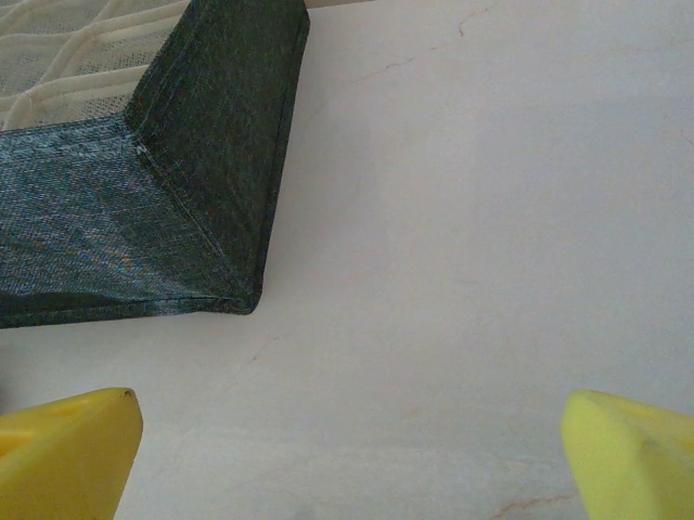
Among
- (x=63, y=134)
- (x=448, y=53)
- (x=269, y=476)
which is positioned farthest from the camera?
(x=448, y=53)

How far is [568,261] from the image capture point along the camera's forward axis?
7.24 inches

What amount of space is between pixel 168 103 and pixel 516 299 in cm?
15.1

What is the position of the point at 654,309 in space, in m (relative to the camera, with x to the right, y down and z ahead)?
(0.121, 0.019, 0.165)

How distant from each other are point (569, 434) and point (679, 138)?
0.202 m

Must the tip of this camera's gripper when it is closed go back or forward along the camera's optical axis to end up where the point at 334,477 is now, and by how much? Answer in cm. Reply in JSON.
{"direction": "forward", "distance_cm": 5.4}

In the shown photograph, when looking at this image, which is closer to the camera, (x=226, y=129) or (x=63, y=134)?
(x=63, y=134)

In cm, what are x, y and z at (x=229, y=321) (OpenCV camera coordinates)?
(-5.3, 2.8, 19.6)

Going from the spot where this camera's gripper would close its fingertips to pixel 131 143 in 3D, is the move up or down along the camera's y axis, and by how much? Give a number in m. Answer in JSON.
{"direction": "up", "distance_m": 0.068}

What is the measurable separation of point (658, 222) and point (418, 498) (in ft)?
0.518

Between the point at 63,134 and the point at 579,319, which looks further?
the point at 579,319

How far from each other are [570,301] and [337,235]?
10.9cm

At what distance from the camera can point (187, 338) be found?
0.634 ft

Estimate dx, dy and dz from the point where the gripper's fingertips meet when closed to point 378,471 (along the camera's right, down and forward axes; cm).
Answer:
(1.0, 4.0, 5.2)

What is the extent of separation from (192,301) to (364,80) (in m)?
0.199

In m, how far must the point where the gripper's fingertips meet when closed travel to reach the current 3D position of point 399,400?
0.072

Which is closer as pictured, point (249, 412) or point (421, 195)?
point (249, 412)

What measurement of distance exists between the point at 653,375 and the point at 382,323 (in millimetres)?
100

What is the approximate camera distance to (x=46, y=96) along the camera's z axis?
184 mm

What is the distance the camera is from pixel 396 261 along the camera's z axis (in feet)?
0.656

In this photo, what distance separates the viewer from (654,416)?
3.04 inches

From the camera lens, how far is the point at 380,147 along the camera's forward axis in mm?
252

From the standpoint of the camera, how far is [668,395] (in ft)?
0.475

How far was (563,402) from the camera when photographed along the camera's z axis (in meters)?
0.149

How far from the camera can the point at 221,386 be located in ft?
0.578

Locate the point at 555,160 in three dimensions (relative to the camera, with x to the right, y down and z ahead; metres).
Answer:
(0.110, -0.052, 0.222)

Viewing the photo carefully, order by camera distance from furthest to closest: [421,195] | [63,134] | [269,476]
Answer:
1. [421,195]
2. [269,476]
3. [63,134]
